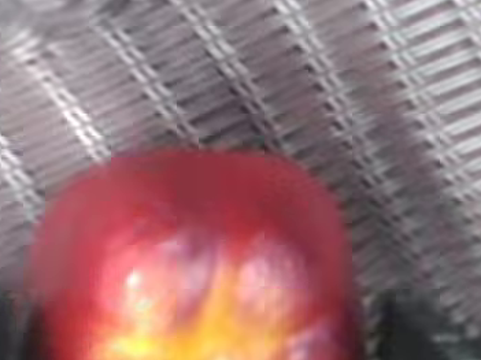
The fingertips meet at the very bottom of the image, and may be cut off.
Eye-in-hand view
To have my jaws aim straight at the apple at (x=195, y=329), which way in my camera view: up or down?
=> Up
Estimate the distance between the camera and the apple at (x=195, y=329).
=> 9.3 cm
